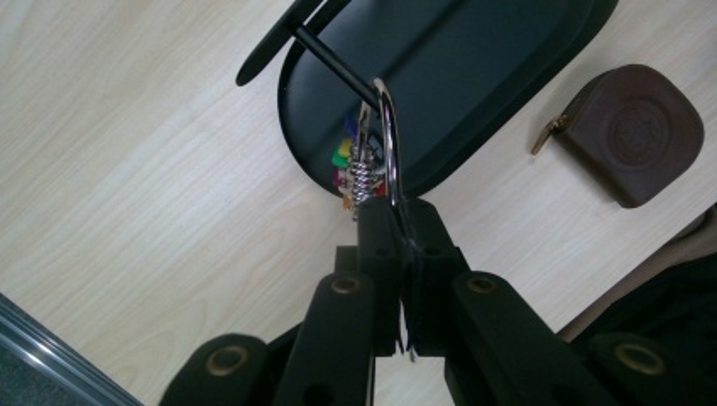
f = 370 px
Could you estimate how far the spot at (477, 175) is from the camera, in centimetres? 31.7 centimetres
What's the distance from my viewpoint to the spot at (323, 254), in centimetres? 31.9 centimetres
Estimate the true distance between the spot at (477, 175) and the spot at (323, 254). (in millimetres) 150 millimetres
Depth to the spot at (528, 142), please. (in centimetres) 31.5 centimetres
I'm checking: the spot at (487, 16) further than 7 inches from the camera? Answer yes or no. Yes
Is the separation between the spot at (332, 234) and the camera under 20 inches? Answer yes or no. Yes
